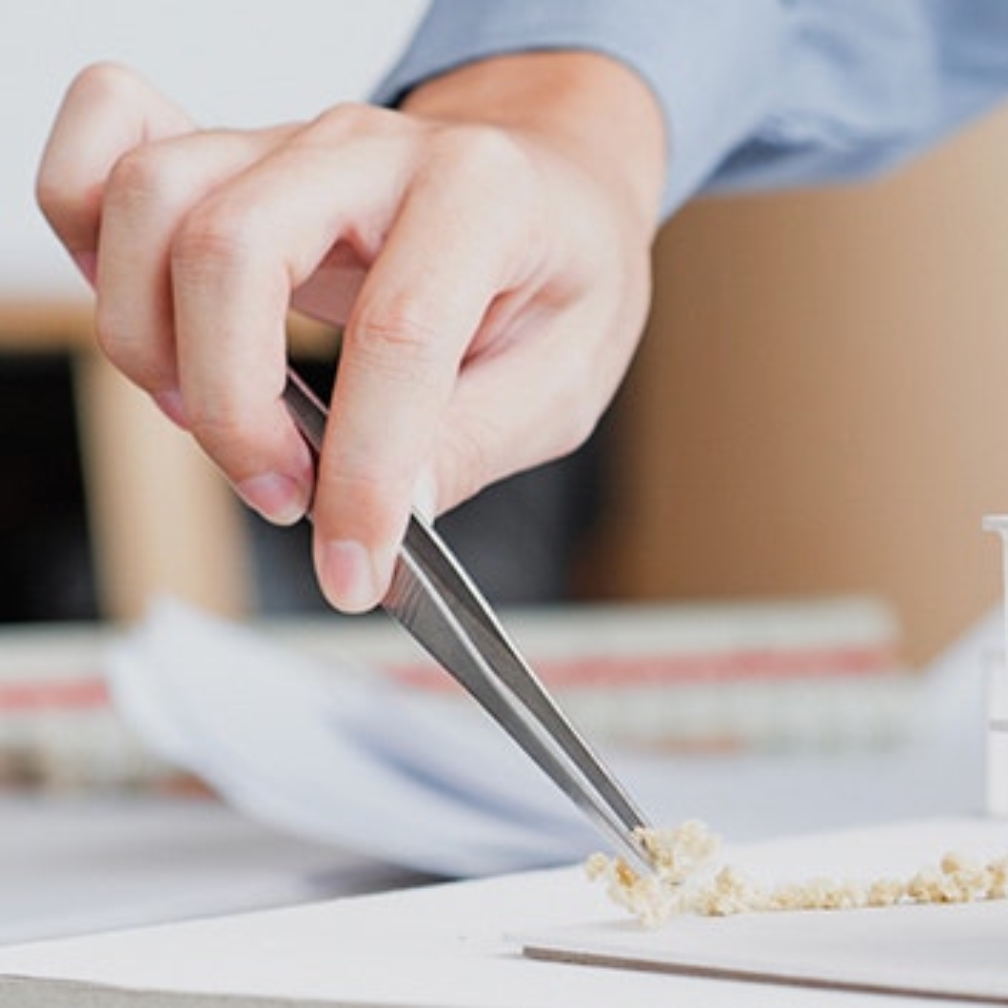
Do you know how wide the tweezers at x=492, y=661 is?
0.9 centimeters.
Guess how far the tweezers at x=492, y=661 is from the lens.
68.0 centimeters.
